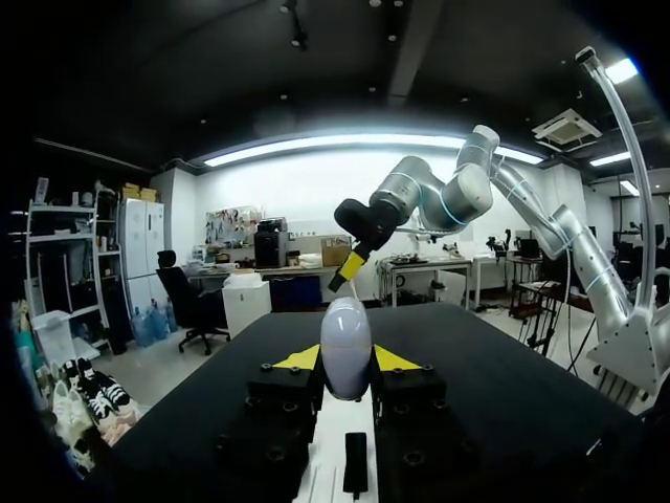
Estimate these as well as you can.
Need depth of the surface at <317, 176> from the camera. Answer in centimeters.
313 centimetres.
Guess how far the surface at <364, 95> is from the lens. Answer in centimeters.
248 centimetres.
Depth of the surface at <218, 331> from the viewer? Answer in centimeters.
216 centimetres.
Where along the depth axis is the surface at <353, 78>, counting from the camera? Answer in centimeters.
216 centimetres.
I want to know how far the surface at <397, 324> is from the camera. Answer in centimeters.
60 centimetres.
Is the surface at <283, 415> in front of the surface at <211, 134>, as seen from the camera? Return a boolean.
True
